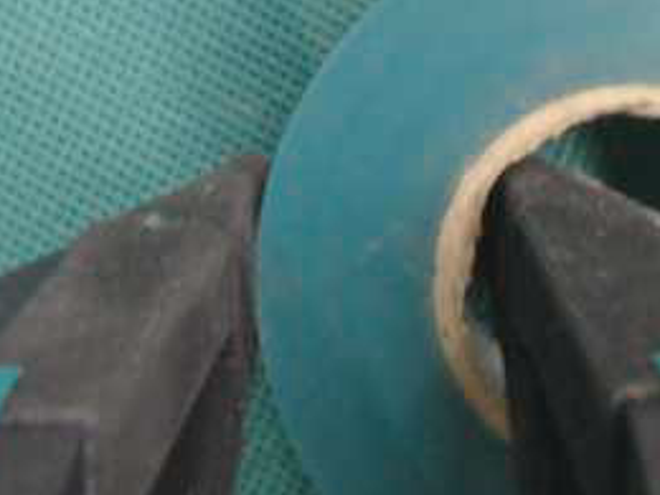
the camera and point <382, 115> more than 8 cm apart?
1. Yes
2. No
1
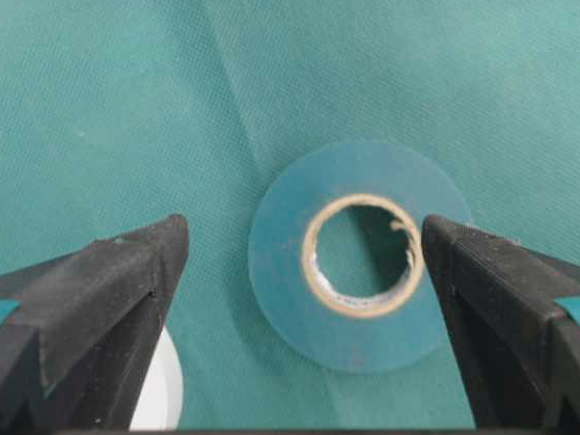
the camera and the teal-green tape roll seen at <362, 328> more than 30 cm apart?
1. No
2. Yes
1
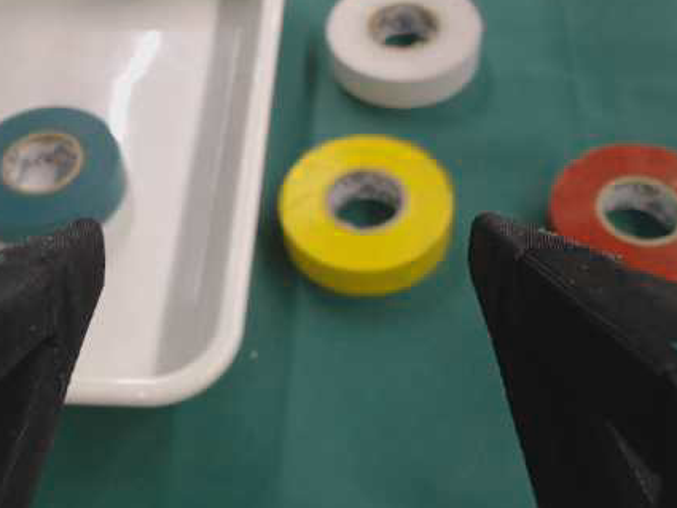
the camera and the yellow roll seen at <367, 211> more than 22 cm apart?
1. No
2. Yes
2
